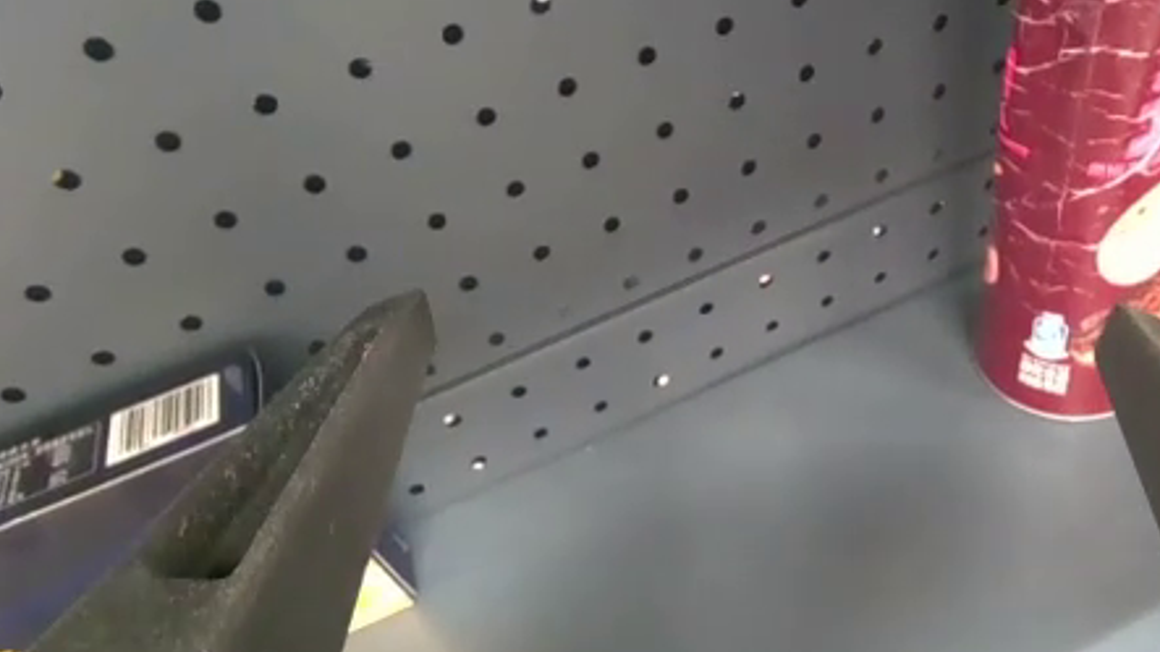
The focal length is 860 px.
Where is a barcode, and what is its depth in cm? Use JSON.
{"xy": [153, 422], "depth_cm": 23.1}
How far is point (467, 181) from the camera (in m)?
0.249
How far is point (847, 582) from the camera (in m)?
0.280
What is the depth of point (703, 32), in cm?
24.9
